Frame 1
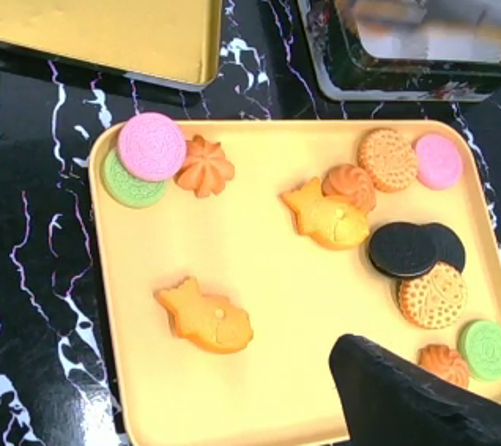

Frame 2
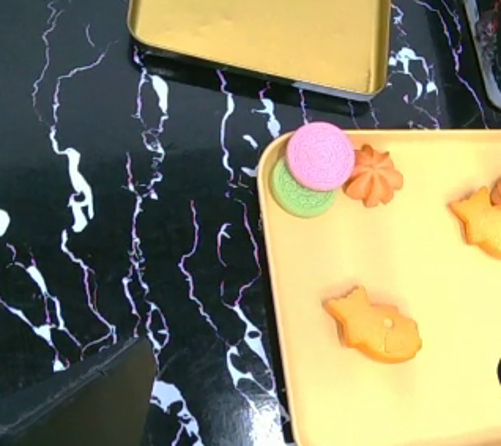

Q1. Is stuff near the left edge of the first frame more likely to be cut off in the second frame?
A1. no

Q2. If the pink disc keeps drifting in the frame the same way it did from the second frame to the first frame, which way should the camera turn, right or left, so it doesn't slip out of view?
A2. left

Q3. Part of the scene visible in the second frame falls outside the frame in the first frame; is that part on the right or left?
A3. left

